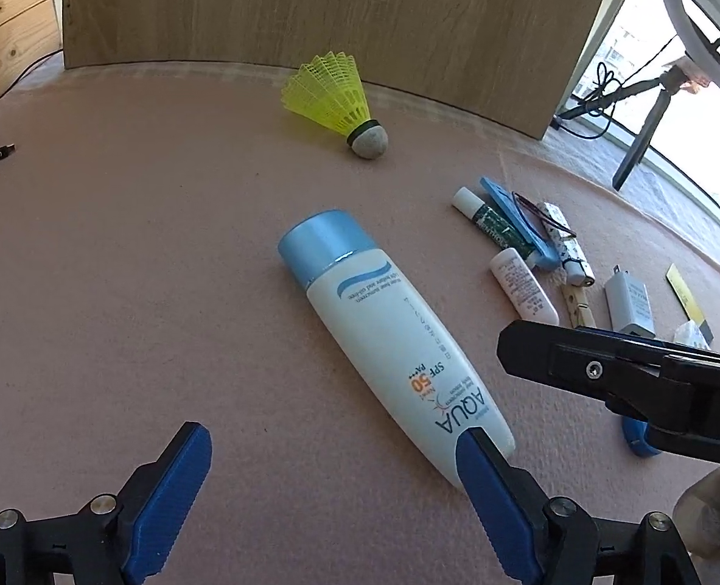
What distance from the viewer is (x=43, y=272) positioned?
166 mm

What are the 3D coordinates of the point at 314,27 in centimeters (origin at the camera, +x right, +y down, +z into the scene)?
(-4.0, -27.0, 30.9)

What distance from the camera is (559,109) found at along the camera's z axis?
0.446 m

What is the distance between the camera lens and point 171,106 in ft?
0.888

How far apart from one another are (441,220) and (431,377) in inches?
5.22

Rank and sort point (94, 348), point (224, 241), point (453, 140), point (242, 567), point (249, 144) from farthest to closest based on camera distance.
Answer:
point (453, 140), point (249, 144), point (224, 241), point (94, 348), point (242, 567)

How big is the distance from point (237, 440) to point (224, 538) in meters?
0.046

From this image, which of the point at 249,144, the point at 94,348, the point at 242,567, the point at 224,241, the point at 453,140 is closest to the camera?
the point at 242,567

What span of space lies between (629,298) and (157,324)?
322mm

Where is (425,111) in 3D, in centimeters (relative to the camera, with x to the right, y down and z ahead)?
(6.9, -18.4, 34.7)

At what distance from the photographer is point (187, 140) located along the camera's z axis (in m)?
0.248

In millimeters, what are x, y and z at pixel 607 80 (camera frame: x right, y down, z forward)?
(348, -301, 375)

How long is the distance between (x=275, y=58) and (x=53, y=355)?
34.5 centimetres

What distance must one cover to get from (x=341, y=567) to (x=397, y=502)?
0.040m

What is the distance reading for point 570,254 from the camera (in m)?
0.246

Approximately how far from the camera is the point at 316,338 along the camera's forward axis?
0.187 metres

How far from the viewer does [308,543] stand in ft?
0.439

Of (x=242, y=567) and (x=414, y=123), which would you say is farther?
(x=414, y=123)

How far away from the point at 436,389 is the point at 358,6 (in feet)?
1.160

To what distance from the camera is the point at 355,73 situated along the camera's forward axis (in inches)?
10.21

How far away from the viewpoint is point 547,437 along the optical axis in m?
0.186

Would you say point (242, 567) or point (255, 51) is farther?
point (255, 51)

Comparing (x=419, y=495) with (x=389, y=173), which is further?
(x=389, y=173)
